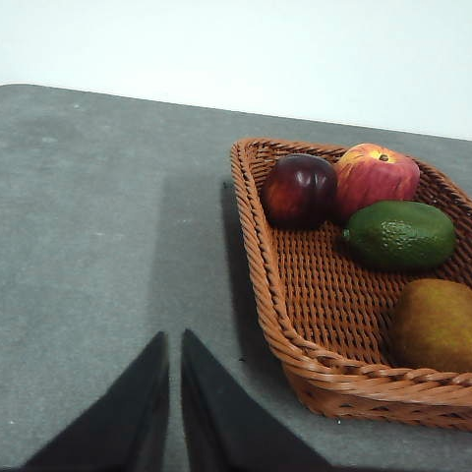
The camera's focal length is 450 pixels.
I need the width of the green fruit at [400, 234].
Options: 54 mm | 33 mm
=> 54 mm
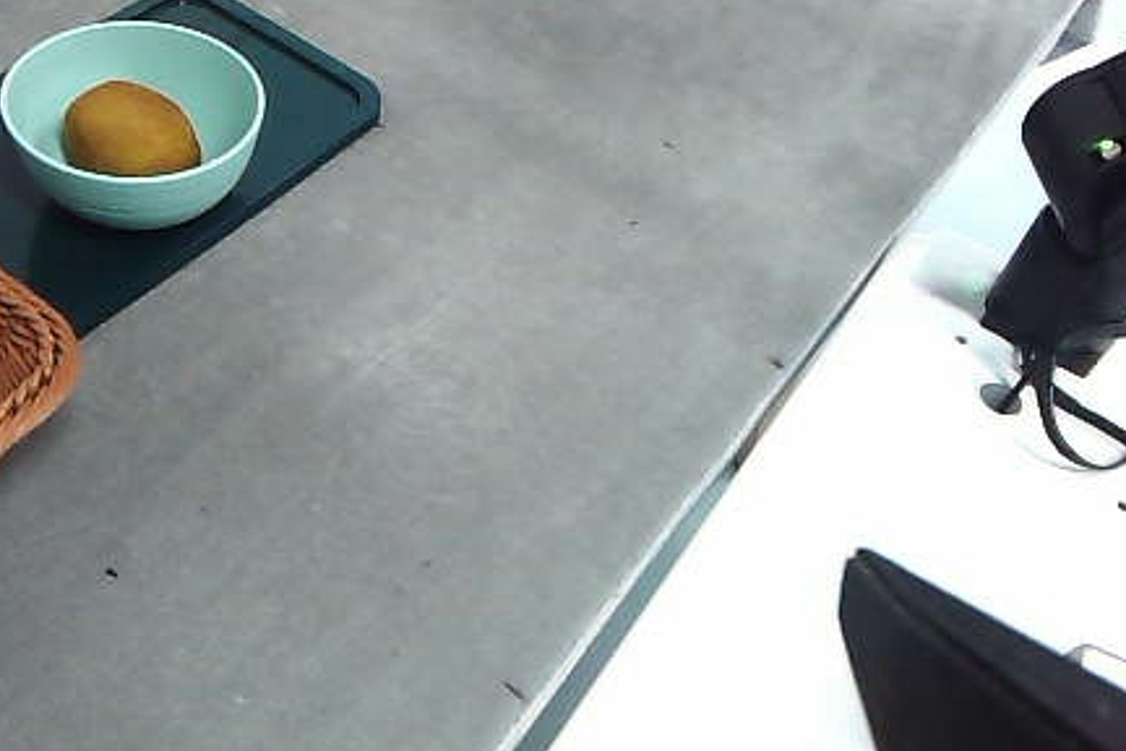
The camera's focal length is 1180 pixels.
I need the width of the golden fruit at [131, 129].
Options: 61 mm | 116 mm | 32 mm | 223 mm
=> 61 mm
